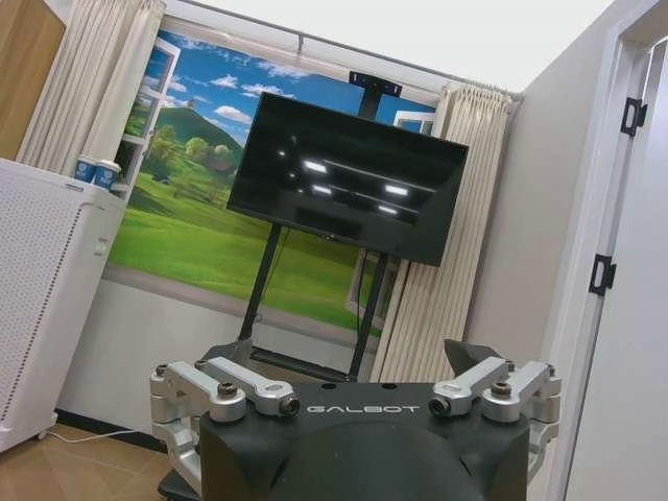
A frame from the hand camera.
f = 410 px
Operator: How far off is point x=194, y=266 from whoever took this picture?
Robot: Roughly 1.99 metres
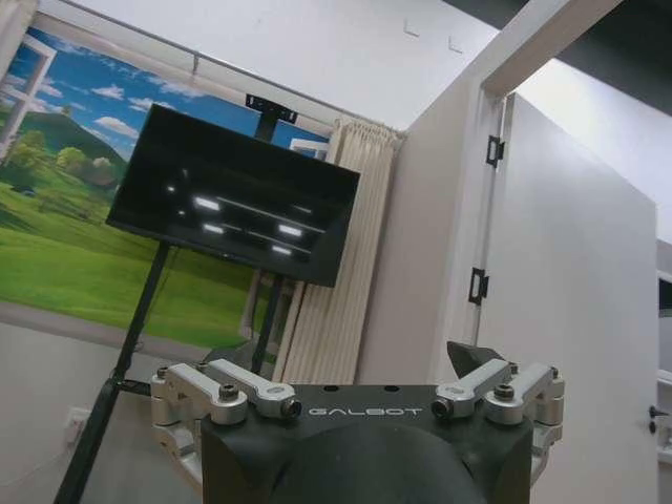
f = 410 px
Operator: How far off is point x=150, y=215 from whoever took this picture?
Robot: Roughly 1.65 metres
